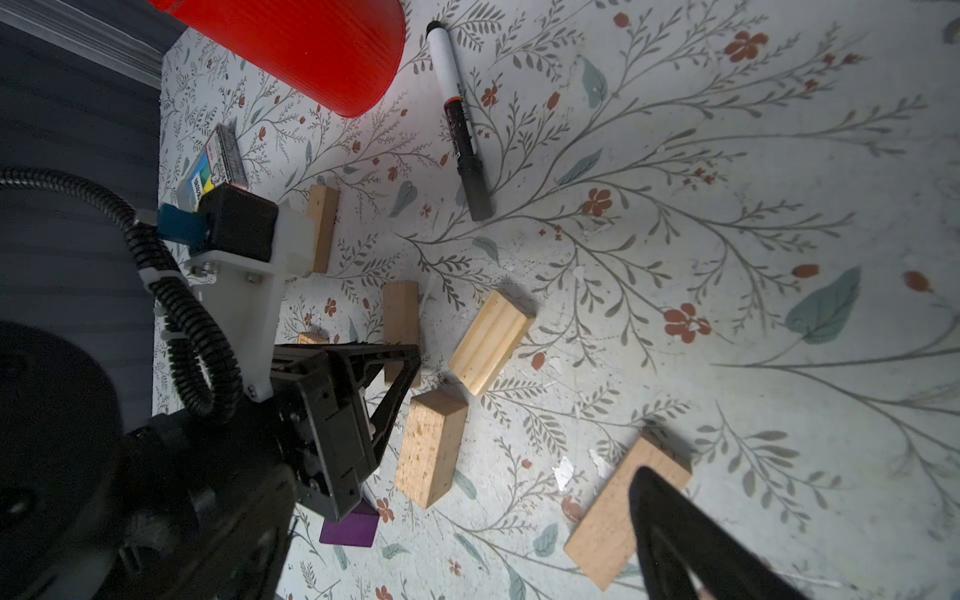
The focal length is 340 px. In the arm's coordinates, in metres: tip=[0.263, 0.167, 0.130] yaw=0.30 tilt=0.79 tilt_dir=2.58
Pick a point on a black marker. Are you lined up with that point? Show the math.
Black marker: at (441, 53)
Spot straight below the gripper: (572, 403)
Error right in the image ≈ -0.077 m
Error up in the image ≈ 0.224 m
Image right, in the arm's axes = (cos(yaw), sin(yaw)) = (cos(0.30), sin(0.30)) = (0.955, 0.296)
Image up, in the arm's axes = (-sin(yaw), cos(yaw)) = (-0.296, 0.955)
Move = error right * image right + error up * image up = -0.077 * (0.955, 0.296) + 0.224 * (-0.296, 0.955) = (-0.140, 0.191) m
Goal = tip + move = (0.263, 0.167) + (-0.140, 0.191) = (0.123, 0.358) m
Distance to move = sqrt((-0.140)^2 + 0.191^2) = 0.237 m
Lined up (within 0.02 m)? 0.237 >= 0.02, so no
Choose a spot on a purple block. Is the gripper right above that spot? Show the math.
Purple block: at (355, 532)
Spot straight below the gripper: (572, 403)
Error right in the image ≈ -0.173 m
Error up in the image ≈ -0.111 m
Image right, in the arm's axes = (cos(yaw), sin(yaw)) = (cos(0.30), sin(0.30)) = (0.955, 0.296)
Image up, in the arm's axes = (-sin(yaw), cos(yaw)) = (-0.296, 0.955)
Move = error right * image right + error up * image up = -0.173 * (0.955, 0.296) + (-0.111) * (-0.296, 0.955) = (-0.132, -0.157) m
Goal = tip + move = (0.263, 0.167) + (-0.132, -0.157) = (0.131, 0.010) m
Distance to move = sqrt((-0.132)^2 + (-0.157)^2) = 0.205 m
Lined up (within 0.02 m)? 0.205 >= 0.02, so no
